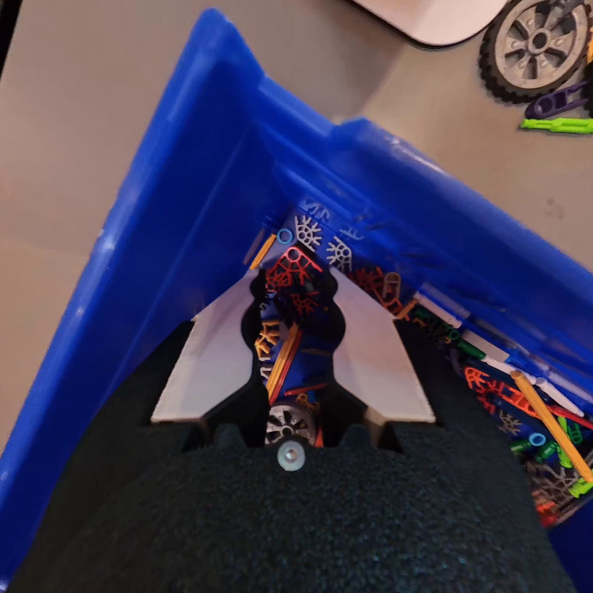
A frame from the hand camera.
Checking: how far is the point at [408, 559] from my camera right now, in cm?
3.9cm, roughly.
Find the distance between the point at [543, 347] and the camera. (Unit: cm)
It's roughly 10.0cm from the lens.
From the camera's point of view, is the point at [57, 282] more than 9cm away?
Yes.
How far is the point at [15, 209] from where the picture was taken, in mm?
I'd estimate 164mm.
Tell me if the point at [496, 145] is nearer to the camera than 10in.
Yes.
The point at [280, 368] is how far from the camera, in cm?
The camera is 16.2cm from the point at [280, 368].
